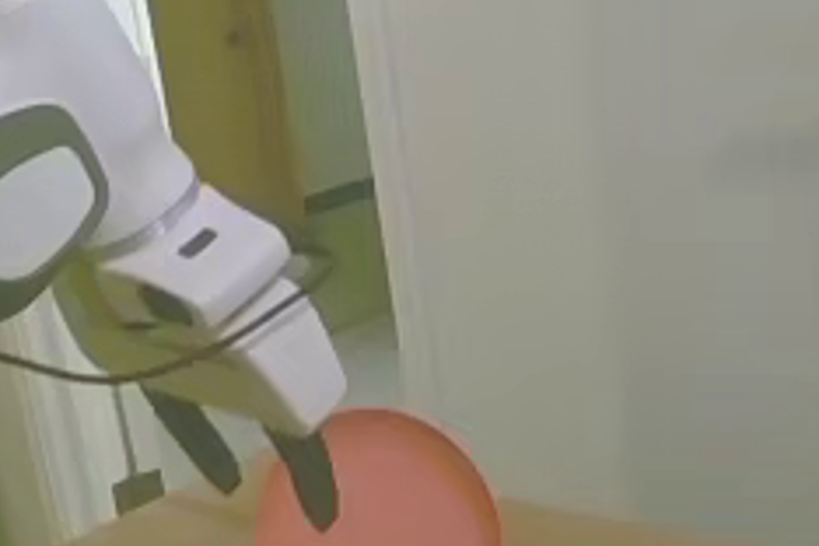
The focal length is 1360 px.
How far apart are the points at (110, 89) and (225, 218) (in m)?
0.090
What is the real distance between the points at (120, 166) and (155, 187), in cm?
2.4
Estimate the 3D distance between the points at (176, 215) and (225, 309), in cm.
5.9
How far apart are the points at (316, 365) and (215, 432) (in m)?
0.166
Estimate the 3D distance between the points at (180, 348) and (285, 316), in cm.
8.3
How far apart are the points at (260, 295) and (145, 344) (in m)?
0.110
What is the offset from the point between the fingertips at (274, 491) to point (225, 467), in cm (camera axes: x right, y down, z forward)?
-3.4, -1.2, 2.1
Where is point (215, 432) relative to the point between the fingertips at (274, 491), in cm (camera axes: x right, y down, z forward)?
-3.8, -3.5, 1.0
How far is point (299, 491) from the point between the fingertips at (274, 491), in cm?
5.5
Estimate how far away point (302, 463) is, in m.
0.766
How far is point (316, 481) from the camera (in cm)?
78.2
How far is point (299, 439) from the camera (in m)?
0.756
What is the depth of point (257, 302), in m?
0.684
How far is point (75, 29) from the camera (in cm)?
62.9
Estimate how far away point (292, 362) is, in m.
0.689
